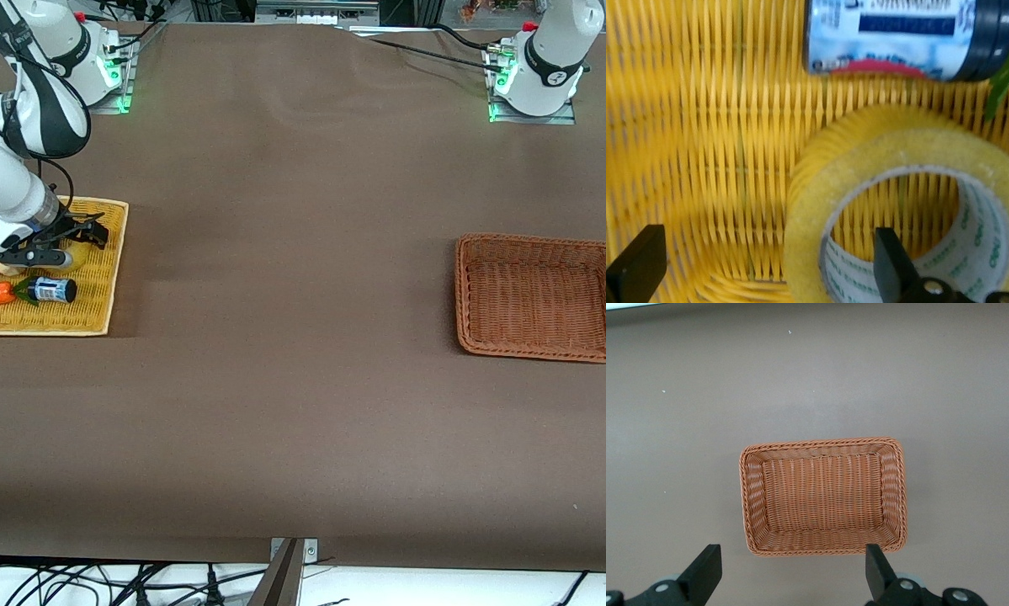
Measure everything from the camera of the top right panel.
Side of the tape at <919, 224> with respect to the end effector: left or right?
right

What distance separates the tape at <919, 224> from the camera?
19.5 cm

